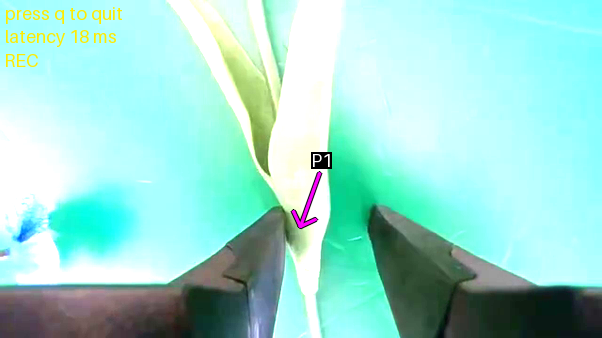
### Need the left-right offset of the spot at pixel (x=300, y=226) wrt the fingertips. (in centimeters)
Left 1.0 centimetres

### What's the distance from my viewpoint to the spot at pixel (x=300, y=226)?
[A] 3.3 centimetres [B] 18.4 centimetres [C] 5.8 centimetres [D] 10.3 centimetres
[D] 10.3 centimetres

